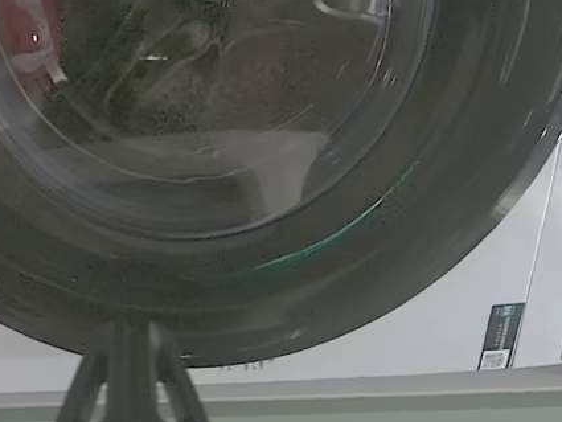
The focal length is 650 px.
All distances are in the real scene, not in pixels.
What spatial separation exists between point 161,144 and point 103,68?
67mm

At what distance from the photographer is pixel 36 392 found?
544 mm

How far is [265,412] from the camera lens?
1.869 ft

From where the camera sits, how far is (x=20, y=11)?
42.5cm

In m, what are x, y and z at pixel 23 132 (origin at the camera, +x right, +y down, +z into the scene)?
(-0.185, -0.058, 0.452)

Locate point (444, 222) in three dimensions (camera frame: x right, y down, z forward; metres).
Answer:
(0.105, 0.009, 0.457)

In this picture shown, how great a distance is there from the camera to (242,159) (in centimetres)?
47.0

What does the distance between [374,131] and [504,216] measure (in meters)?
0.10

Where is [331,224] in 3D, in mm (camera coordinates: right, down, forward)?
(33, 9, 466)

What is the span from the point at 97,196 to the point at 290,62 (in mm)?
166

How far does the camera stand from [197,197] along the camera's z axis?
47.7 centimetres

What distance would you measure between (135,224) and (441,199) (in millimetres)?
212

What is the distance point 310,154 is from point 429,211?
0.09 metres

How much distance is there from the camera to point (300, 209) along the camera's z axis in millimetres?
476

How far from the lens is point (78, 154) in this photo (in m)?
0.46

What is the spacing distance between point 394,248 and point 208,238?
12.9 cm

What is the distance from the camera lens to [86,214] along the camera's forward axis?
472 mm

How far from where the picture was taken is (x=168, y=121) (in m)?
0.46
